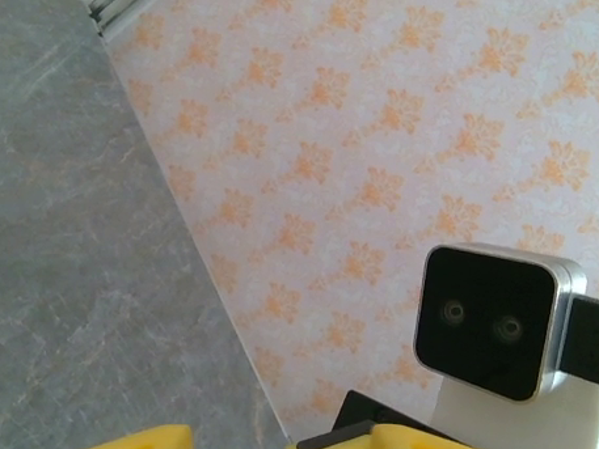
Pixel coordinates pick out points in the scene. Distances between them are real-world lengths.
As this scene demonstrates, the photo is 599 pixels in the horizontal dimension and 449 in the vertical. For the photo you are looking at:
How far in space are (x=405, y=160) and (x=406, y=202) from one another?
0.050 meters

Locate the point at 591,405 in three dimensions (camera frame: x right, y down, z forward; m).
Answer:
(0.083, 0.052, 0.147)

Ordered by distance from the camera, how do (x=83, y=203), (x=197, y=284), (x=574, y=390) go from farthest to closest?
(x=197, y=284) > (x=83, y=203) > (x=574, y=390)

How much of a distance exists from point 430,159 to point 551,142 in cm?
12.7

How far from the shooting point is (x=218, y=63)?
707 millimetres

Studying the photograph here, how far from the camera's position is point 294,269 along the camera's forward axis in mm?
679

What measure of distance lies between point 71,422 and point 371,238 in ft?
1.323

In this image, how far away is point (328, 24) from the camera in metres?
0.654

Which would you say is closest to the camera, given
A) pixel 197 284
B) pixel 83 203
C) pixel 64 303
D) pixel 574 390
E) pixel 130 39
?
pixel 574 390

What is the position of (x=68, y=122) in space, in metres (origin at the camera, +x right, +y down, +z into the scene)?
(-0.238, -0.105, 0.526)

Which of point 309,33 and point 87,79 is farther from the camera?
point 309,33

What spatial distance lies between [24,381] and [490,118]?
0.530 metres

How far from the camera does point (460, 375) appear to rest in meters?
0.161

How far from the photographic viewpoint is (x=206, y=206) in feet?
2.362

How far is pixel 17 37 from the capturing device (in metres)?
0.520

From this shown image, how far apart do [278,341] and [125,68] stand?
45.4 centimetres

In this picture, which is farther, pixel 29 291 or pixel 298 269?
pixel 298 269

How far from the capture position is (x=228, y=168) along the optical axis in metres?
0.707

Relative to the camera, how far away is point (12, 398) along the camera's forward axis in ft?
1.076

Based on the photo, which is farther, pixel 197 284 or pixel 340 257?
pixel 340 257

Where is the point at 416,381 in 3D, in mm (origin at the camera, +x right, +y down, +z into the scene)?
(143, 194, 631)

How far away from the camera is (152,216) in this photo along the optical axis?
577 millimetres

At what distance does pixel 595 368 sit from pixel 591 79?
0.512 m
